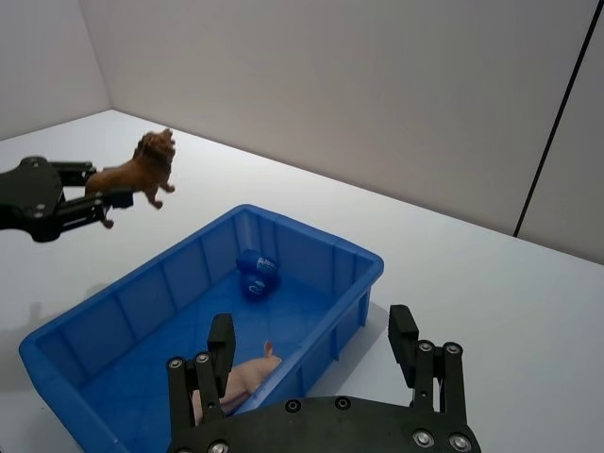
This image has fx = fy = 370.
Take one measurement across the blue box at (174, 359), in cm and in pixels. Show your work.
Actual size ≈ 25.2 cm
Opposite edges: (66, 427), (357, 247)
Apparent size = √((357 - 66)² + (427 - 247)²) = 342 px
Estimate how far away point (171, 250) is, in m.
0.354
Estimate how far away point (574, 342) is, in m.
0.337
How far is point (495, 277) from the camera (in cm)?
41.0
